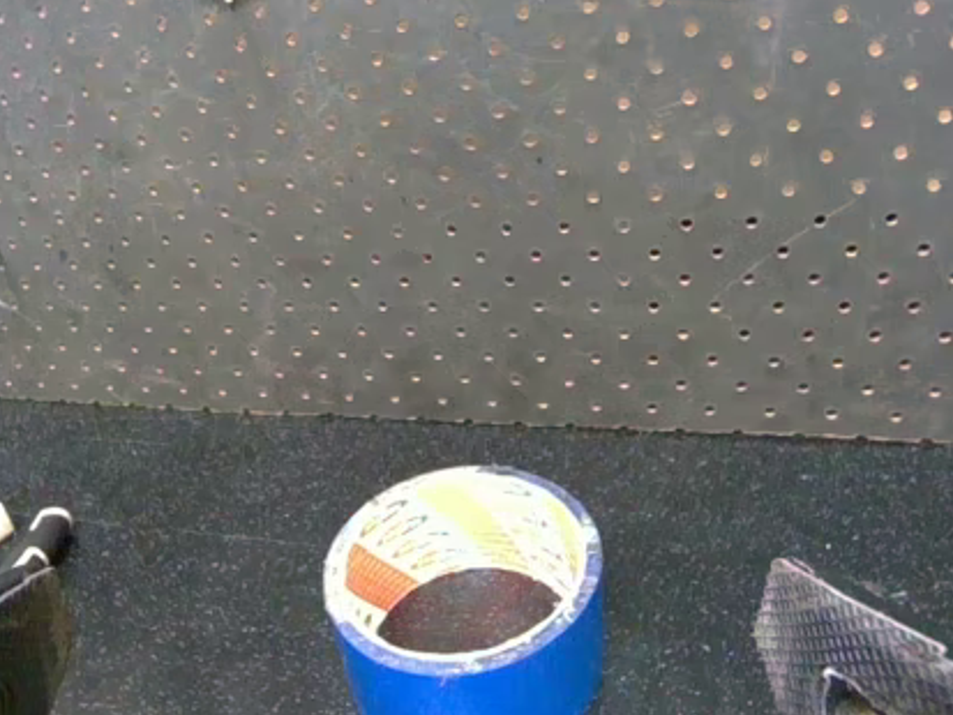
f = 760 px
To sit at the horizontal centre of the frame, the pegboard at pixel 711,183 should move left.
In the image, the sideways direction away from the tape roll for the gripper is left.
the on-screen vertical direction for getting the tape roll to the pegboard at pixel 711,183 is up
